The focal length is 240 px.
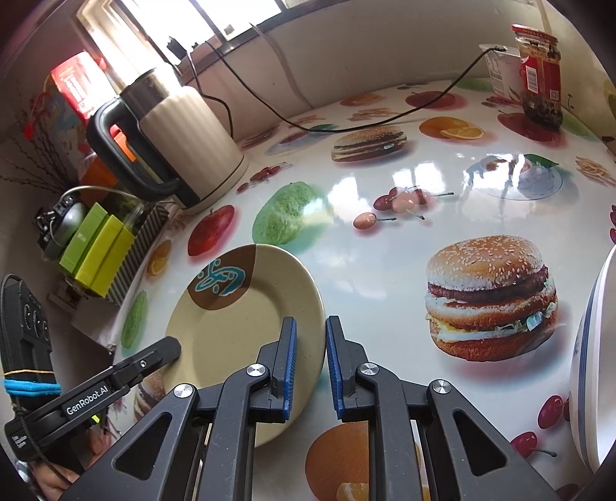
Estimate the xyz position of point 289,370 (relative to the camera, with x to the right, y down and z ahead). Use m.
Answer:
(-0.007, 0.039, 0.080)

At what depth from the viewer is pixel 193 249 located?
286 millimetres

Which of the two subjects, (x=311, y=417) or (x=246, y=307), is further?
(x=246, y=307)

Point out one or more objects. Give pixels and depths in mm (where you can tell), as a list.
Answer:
- kettle (185, 143): 266 mm
- red jar (539, 73)
- beige plate (239, 328): 157 mm

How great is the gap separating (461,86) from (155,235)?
652 mm

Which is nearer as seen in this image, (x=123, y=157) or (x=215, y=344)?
(x=215, y=344)

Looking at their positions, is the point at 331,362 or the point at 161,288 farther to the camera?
the point at 161,288

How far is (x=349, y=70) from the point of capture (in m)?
0.34

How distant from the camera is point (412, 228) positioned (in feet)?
0.53

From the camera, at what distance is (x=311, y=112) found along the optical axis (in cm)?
40.2

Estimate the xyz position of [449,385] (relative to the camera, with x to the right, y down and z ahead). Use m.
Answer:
(0.048, 0.042, 0.062)

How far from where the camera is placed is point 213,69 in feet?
1.13

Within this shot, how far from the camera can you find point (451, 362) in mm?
104

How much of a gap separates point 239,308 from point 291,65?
44.9cm

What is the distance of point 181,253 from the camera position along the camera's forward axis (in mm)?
298

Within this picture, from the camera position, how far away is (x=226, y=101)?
0.41 metres

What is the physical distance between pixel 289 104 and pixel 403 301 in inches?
17.96

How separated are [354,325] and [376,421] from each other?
0.297 feet
